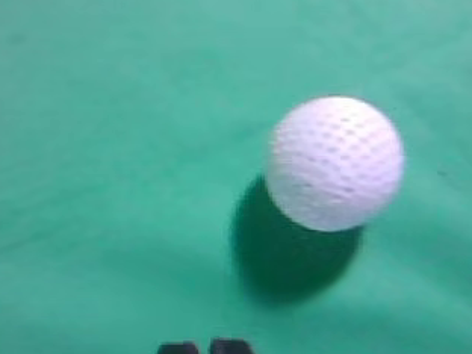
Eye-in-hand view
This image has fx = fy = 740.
Before I do anything, I need to know how wide the ball is. In meters, please. 0.037 meters
